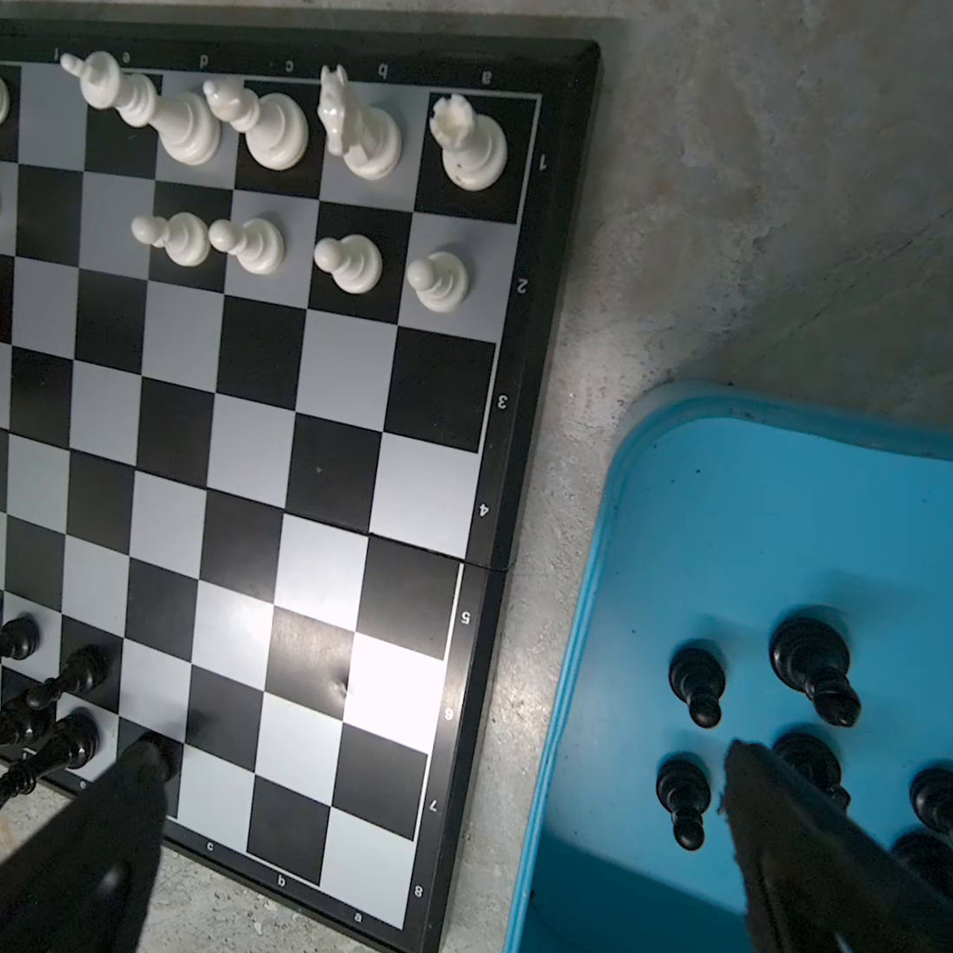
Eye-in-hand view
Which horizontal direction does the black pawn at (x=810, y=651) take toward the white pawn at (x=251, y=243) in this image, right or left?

left

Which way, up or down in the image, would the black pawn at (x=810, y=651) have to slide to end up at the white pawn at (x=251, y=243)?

up

